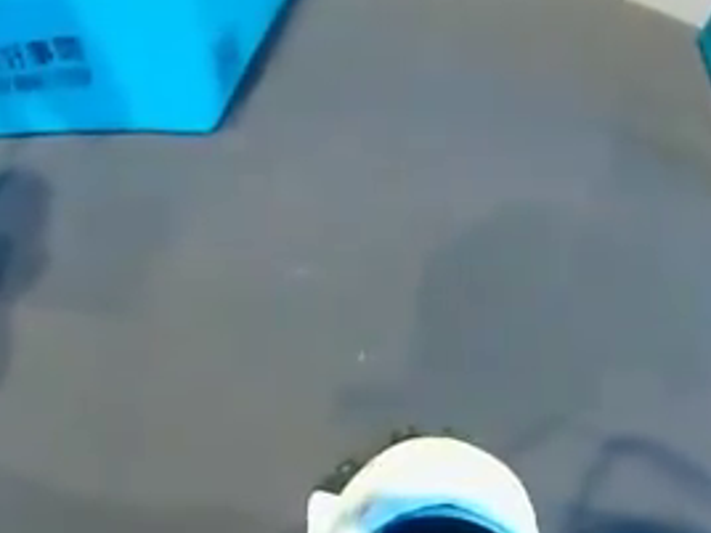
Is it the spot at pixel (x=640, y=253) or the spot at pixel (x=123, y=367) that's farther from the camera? The spot at pixel (x=640, y=253)
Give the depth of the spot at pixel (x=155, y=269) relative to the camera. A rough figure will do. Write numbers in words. Thirty-one centimetres
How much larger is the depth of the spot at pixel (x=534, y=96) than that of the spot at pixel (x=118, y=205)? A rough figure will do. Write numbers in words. Seven centimetres
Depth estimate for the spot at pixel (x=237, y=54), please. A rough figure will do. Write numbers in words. Thirty-eight centimetres
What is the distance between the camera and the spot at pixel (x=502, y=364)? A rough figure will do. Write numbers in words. Twenty-nine centimetres
